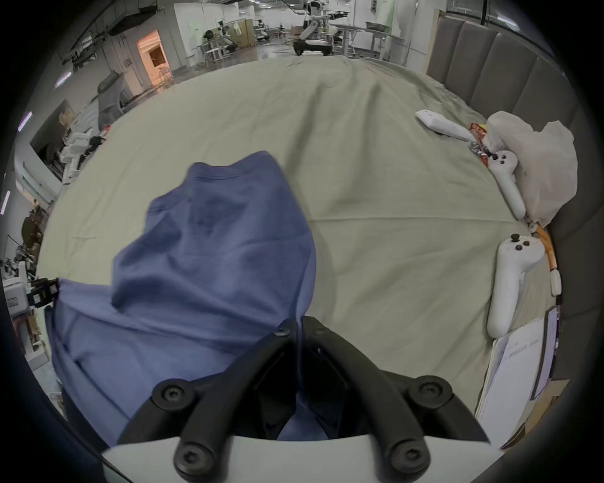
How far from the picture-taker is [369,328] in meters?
0.11

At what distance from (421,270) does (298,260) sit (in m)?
0.10

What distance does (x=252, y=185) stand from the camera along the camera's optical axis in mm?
147

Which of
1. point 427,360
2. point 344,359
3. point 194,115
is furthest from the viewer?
point 194,115

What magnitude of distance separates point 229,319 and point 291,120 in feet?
0.76

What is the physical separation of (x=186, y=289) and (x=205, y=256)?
0.03m

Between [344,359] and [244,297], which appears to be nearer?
[344,359]

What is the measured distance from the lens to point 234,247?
4.90 inches

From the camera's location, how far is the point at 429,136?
0.614 ft

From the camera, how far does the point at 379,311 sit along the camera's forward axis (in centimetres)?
11.0

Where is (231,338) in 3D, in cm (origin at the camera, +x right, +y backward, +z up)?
(-4.9, -10.6, -6.6)

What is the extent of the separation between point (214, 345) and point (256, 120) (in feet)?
0.85

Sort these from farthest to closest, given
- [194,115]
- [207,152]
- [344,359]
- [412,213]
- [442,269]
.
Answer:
[194,115] > [207,152] > [412,213] > [442,269] > [344,359]

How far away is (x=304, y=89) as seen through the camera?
0.25 meters

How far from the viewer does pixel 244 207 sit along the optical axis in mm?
138

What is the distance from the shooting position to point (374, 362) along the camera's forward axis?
0.314 feet

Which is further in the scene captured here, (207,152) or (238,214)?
(207,152)

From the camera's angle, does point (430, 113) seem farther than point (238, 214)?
Yes

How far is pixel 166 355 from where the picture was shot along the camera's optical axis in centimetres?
9.8

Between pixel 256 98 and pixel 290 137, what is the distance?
158 millimetres

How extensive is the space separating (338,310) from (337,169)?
124mm

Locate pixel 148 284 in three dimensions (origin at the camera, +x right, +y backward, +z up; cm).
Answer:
(-13.1, -11.2, -3.6)

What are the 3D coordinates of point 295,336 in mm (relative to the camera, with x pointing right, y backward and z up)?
(-4, -83, -48)
